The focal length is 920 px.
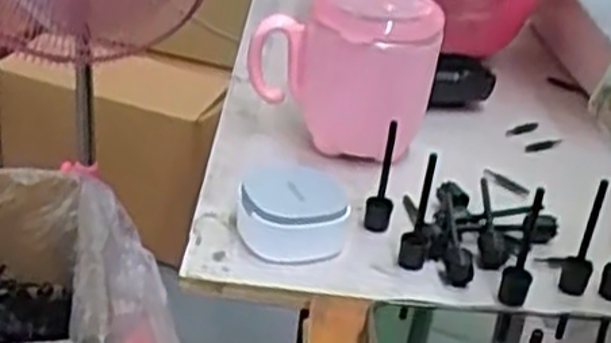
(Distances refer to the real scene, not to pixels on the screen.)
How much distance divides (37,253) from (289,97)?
571mm

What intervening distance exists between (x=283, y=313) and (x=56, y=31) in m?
0.493

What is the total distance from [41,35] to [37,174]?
0.508 feet

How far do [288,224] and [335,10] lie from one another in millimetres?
133

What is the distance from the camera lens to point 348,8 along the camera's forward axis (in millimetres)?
531

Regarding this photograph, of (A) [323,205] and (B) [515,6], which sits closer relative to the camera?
(A) [323,205]

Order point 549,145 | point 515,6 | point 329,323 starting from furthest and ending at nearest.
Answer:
1. point 515,6
2. point 549,145
3. point 329,323

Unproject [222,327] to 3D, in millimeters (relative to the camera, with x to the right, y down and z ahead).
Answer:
(-120, 225, 1320)

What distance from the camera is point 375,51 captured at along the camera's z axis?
0.518 meters

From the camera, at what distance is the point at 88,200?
989mm

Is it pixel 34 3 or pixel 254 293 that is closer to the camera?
pixel 254 293

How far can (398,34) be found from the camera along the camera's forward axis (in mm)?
520

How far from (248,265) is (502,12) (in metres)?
0.349

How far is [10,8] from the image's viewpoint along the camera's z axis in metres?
1.023

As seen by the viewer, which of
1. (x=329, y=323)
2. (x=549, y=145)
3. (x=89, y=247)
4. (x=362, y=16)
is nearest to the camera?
(x=329, y=323)

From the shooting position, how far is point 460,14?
676mm

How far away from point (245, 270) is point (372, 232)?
83 mm

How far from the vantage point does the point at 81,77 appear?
3.631 ft

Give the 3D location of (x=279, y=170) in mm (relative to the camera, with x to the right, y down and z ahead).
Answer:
(-14, 0, 505)

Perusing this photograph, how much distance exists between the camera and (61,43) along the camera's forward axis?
3.451ft

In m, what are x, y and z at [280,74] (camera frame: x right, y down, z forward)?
(-0.016, -0.060, 0.579)

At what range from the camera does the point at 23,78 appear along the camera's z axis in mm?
1640

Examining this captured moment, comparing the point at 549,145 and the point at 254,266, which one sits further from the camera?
the point at 549,145
